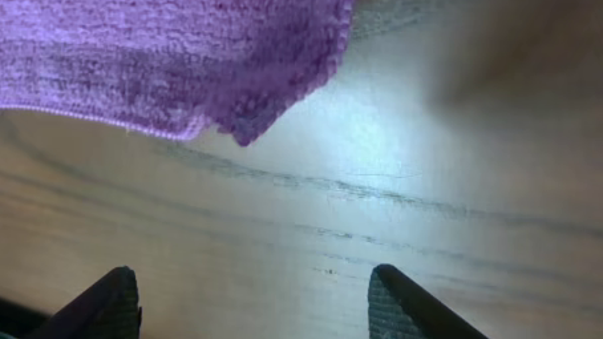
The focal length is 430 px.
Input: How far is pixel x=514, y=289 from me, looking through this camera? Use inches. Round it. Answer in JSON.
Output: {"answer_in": 5}
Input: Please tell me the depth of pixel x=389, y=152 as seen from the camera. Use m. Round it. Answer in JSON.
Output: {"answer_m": 0.12}
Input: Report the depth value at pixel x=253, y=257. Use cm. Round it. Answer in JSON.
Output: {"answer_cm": 17}
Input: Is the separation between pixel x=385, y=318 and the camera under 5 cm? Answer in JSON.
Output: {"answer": false}
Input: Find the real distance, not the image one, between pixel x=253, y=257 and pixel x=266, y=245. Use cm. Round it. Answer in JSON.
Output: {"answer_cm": 1}
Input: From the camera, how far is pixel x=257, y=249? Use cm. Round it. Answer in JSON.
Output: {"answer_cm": 17}
